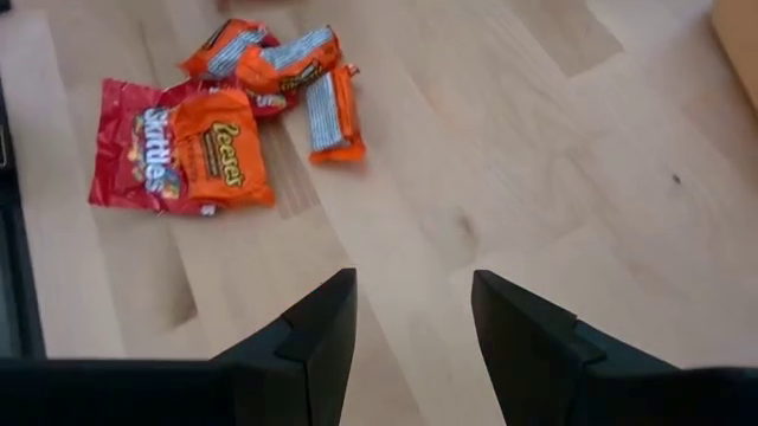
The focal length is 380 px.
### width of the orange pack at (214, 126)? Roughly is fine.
5 cm

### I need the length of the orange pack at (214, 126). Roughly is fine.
7 cm

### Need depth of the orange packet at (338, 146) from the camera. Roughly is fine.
24 cm

